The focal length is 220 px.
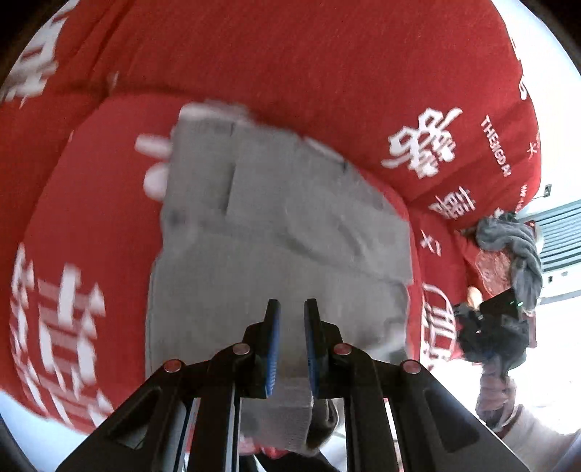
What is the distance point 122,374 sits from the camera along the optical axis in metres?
0.145

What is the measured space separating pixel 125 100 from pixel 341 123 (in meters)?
0.374

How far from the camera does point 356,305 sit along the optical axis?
1.051 feet

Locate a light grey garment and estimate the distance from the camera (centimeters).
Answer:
[283,225], 29.2 centimeters

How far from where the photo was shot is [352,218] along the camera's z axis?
0.379 m

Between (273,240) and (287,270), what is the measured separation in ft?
0.133

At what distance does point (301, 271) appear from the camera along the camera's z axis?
283mm

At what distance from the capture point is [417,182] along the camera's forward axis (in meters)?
0.502

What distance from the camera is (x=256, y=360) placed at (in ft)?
0.247

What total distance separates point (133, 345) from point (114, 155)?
0.740 feet

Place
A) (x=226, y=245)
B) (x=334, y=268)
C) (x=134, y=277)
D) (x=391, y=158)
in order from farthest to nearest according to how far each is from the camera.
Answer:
(x=391, y=158) → (x=334, y=268) → (x=226, y=245) → (x=134, y=277)

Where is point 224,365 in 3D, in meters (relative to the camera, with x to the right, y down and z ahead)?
(-0.023, 0.041, 0.068)

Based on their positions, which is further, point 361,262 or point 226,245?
point 361,262

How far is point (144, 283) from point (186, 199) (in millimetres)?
102

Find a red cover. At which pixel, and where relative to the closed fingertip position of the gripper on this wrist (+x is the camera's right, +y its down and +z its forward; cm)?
(291, 55), offset (-0.1, -29.7, 9.4)

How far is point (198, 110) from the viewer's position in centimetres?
29.1

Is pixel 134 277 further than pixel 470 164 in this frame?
No

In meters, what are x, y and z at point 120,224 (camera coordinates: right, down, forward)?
(-0.182, -0.023, 0.185)

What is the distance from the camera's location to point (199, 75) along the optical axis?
0.232m
